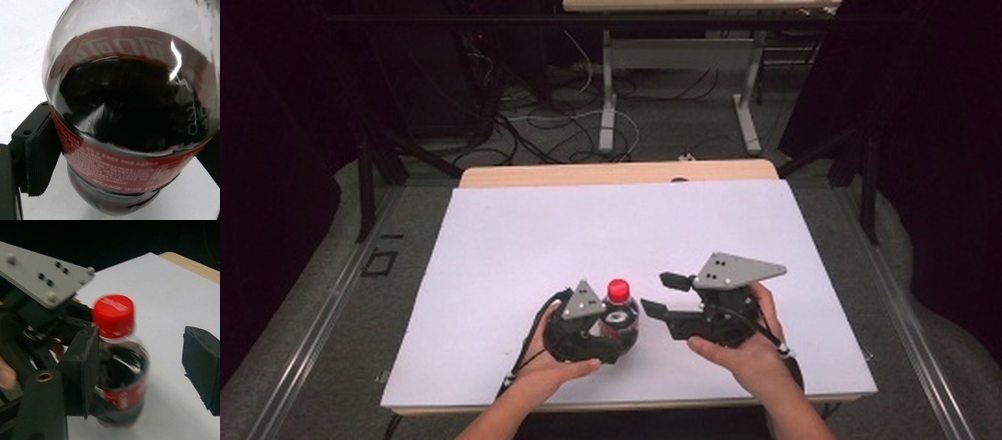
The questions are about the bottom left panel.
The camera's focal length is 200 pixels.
Question: What's the minimum gripper opening that fits around the red cap near [114, 315]?
Answer: roughly 30 mm

Question: Depth reading at the red cap near [114, 315]?
Answer: roughly 138 mm

